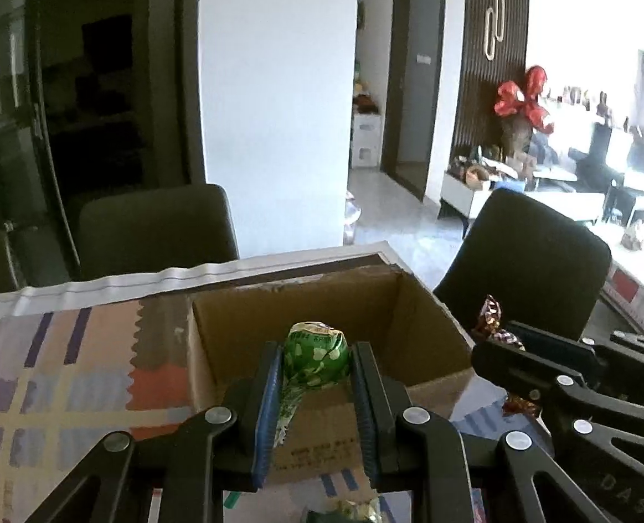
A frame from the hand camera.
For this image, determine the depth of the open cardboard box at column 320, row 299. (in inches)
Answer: Approx. 13.9 in
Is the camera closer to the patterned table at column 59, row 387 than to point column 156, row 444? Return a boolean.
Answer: False
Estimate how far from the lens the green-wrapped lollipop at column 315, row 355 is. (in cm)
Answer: Approx. 11.3 cm
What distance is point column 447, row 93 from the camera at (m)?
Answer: Approx. 2.243 m
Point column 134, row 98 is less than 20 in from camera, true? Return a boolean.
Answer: False
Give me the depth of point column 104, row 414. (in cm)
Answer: Approx. 33.7 cm
